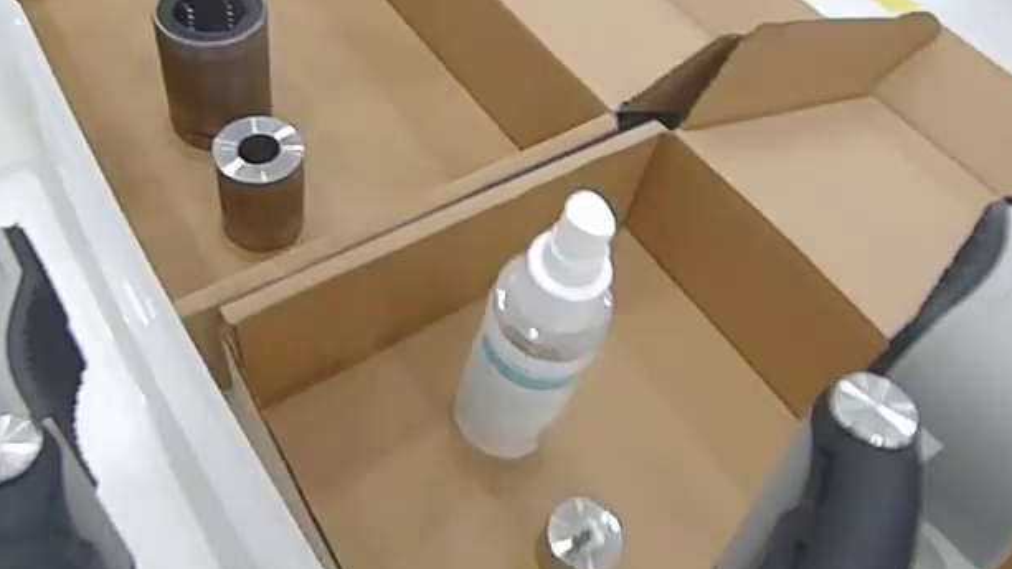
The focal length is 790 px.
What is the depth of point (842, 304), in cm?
31.0
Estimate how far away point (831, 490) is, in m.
0.078
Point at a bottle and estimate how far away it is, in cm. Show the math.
Pixel: (537, 353)
Edges: (485, 304), (601, 344)
Apparent size = √((601 − 485)² + (344 − 304)²) = 123 px
Real size ≈ 3.9 cm
Distance from the camera = focal length × real size ÷ apparent size = 790 × 3.9 ÷ 123 = 25.0 cm
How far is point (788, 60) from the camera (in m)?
0.381
